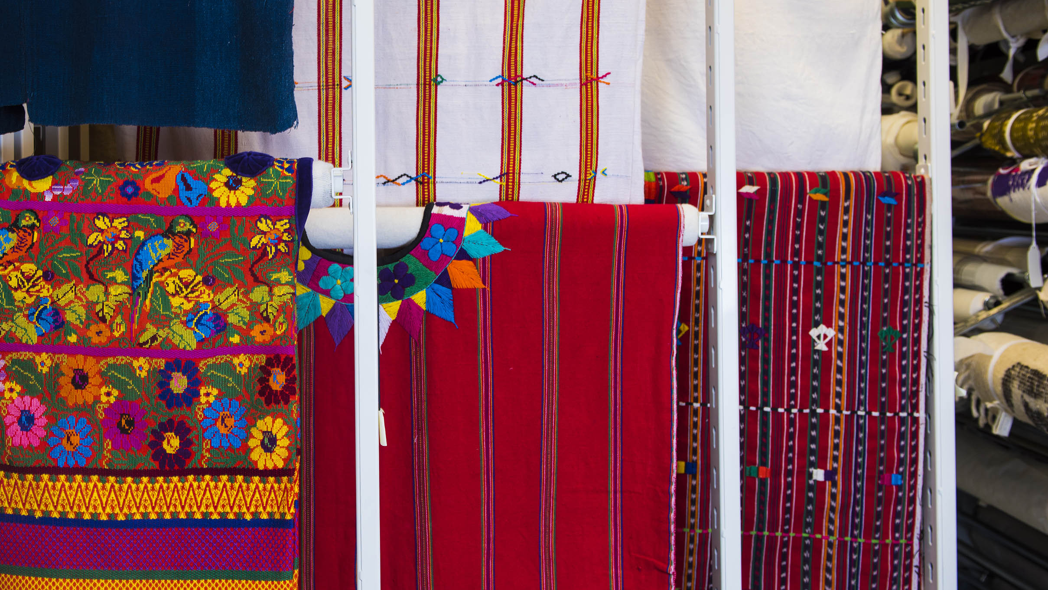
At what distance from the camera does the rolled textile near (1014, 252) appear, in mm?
2283 mm or so.

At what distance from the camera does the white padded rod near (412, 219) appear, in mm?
1832 mm or so.

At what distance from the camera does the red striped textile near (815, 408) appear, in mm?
2059 mm or so.

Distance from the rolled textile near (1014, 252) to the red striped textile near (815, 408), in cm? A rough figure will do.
Roughly 67 cm in a straight line.

